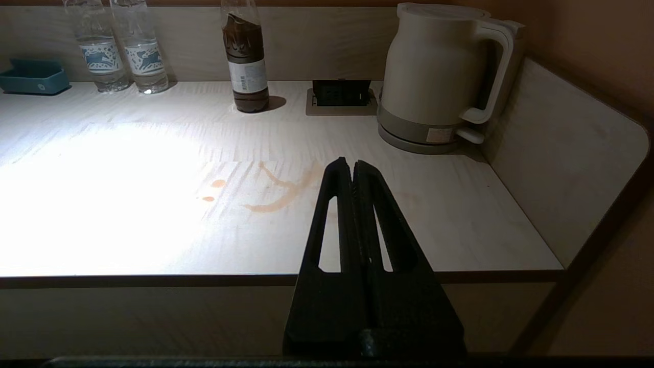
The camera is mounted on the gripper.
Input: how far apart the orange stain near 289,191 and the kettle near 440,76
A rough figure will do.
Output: roughly 25 cm
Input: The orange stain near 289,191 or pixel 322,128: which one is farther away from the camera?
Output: pixel 322,128
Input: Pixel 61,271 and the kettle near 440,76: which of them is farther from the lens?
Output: the kettle near 440,76
